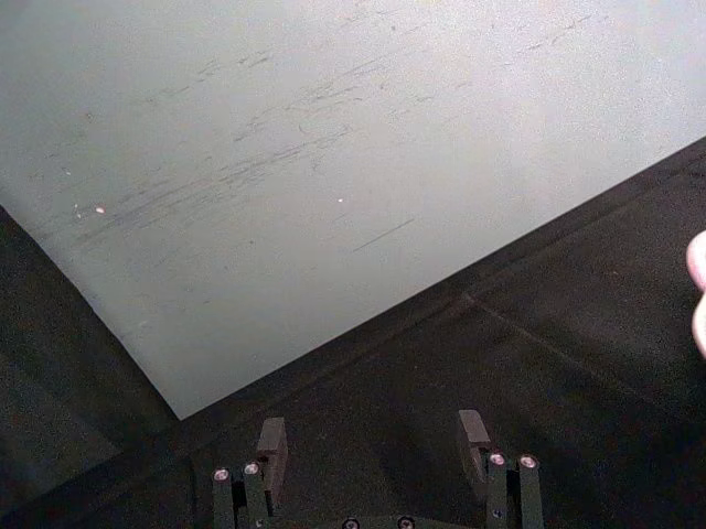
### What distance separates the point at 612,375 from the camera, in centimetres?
28.7 cm.

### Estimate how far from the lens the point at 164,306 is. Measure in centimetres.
66.4 cm.

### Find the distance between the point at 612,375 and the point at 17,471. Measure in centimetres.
62.0 cm.

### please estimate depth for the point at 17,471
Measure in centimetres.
49.6 cm.

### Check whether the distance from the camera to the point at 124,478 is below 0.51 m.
Yes.

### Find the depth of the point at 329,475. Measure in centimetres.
29.7 cm.

